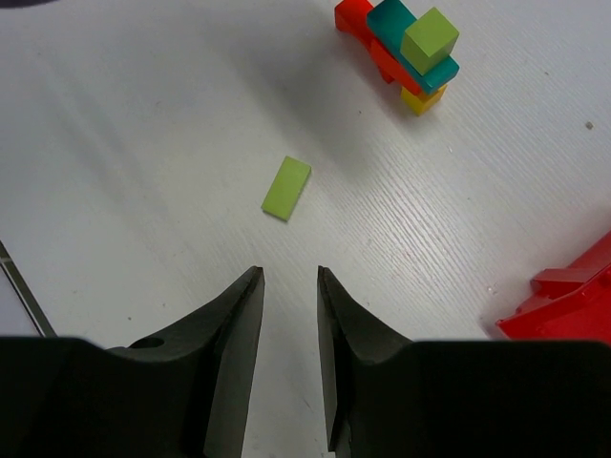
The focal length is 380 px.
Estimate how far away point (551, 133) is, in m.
0.306
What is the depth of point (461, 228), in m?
0.307
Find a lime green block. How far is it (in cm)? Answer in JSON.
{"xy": [291, 176], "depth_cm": 31.8}
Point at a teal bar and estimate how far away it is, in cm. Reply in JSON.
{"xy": [389, 19], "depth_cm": 26.8}
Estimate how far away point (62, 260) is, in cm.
34.8
